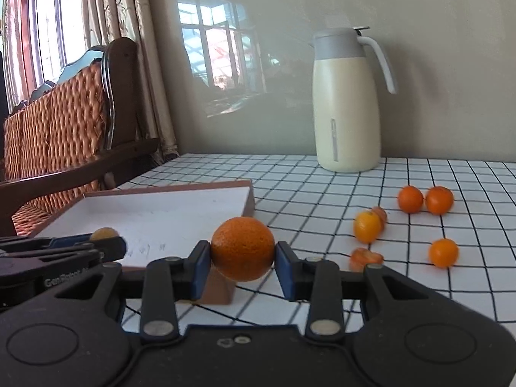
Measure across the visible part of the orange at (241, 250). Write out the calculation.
Actual size ≈ 3.1 cm
Opposite edges: (241, 281), (243, 217)
Size in pixels = √((243 − 241)² + (281 − 217)²) = 64 px
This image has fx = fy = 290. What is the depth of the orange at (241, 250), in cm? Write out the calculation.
Depth = focal length × actual size / size in pixels = 290 × 3.1 / 64 = 14.0 cm
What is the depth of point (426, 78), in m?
0.493
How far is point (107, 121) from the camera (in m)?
0.766
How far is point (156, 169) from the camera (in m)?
0.742
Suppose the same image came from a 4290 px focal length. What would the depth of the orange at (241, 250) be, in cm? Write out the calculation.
Depth = focal length × actual size / size in pixels = 4290 × 3.1 / 64 = 207.8 cm
